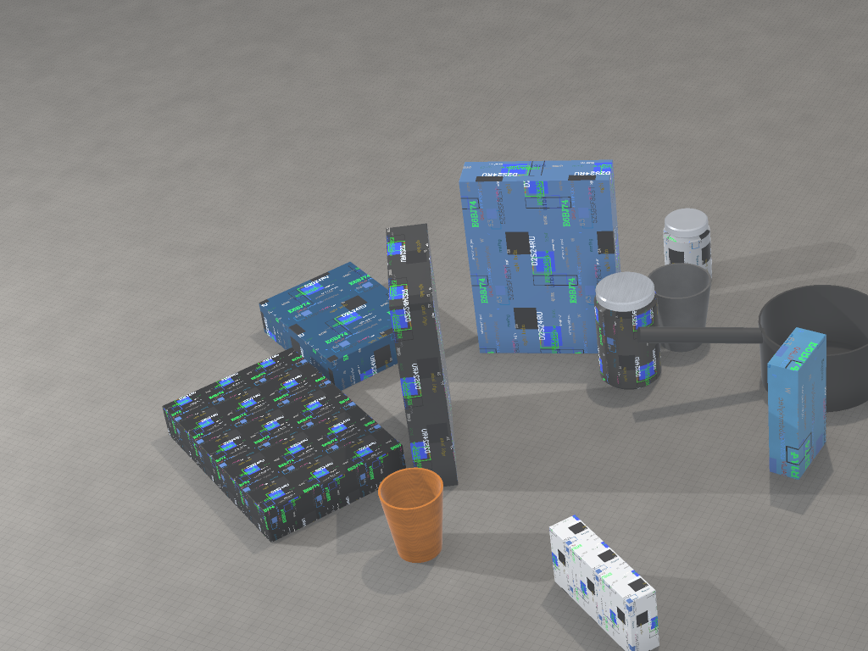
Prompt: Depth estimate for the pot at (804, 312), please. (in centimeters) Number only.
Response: 268

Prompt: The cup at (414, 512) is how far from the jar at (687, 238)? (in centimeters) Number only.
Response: 69

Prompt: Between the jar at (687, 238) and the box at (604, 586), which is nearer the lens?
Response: box

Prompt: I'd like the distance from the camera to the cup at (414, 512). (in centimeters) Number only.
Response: 236

